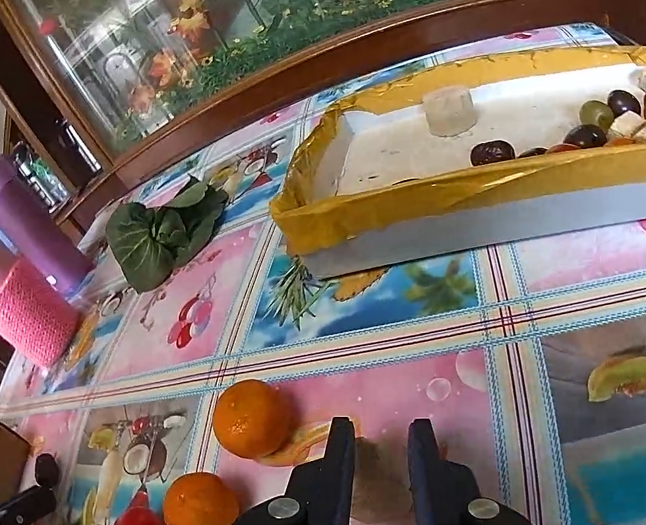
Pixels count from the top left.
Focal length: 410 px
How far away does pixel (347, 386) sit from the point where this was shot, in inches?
6.6
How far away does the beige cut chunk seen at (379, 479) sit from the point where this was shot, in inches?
5.1
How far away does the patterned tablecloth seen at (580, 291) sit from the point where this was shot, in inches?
5.7
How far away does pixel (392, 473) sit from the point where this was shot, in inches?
5.1
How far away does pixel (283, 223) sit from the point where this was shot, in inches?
7.7
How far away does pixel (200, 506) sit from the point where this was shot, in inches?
5.1
